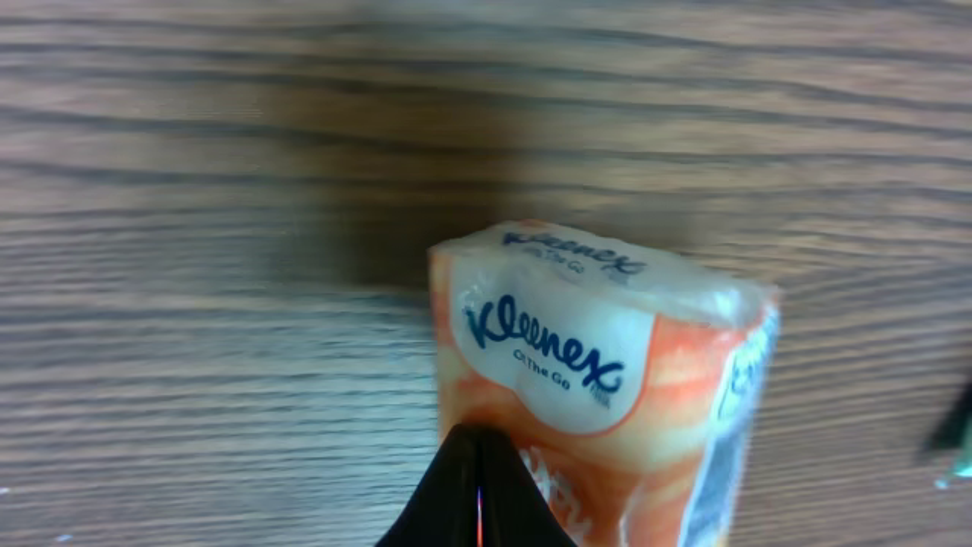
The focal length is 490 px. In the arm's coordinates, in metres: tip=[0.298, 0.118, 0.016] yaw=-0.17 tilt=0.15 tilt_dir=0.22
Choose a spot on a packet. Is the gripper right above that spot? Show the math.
Packet: at (605, 341)
Spot straight below the gripper: (467, 384)
Gap right in the image ≈ 0.018 m
Gap up in the image ≈ 0.029 m
Image right, in the arm's axes = (cos(yaw), sin(yaw)) = (cos(-0.17), sin(-0.17)) = (0.986, -0.169)
Image up, in the arm's axes = (-sin(yaw), cos(yaw)) = (0.169, 0.986)
Move = gap right × image right + gap up × image up = 0.018 × (0.986, -0.169) + 0.029 × (0.169, 0.986) = (0.023, 0.026) m
New position = tip + move = (0.298, 0.118) + (0.023, 0.026) = (0.321, 0.144) m
Distance to move = √(0.023² + 0.026²) = 0.035 m
Lined up (within 0.02 m)? 0.035 ≥ 0.02, so no
